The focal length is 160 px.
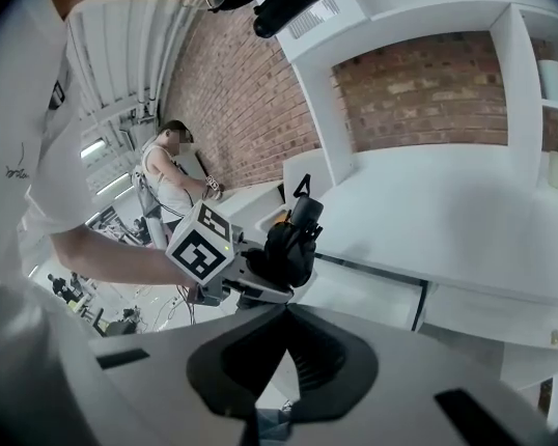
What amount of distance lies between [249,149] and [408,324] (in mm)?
1512

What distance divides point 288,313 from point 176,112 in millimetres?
3035

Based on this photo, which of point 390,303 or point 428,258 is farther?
point 390,303

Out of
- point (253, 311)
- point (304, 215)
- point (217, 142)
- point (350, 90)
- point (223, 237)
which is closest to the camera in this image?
point (253, 311)

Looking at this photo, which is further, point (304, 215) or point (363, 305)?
point (363, 305)

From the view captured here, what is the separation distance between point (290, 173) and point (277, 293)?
96.2cm

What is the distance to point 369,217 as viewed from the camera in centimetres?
36.6

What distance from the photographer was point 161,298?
1.78m

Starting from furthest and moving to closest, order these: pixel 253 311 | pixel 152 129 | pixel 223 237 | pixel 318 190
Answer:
pixel 152 129
pixel 318 190
pixel 223 237
pixel 253 311

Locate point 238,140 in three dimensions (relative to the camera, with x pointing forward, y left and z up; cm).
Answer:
(138.4, 38.7, 77.4)

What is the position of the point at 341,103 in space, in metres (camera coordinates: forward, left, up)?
(0.650, -0.303, 0.598)

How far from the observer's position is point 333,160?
0.59m

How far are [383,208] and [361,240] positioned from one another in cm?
13.3

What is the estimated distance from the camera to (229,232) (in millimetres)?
217

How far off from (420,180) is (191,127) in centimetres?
254.1

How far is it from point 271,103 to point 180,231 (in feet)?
3.61

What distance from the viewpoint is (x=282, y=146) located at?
1084 mm

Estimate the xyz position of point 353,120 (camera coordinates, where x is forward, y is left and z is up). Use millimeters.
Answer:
(668, -361, 511)

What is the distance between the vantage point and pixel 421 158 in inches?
18.51

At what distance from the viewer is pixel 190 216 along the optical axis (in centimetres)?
19.3

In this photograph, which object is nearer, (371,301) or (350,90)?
(371,301)

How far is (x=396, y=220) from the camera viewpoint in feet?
1.03

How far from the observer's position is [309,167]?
94.5cm
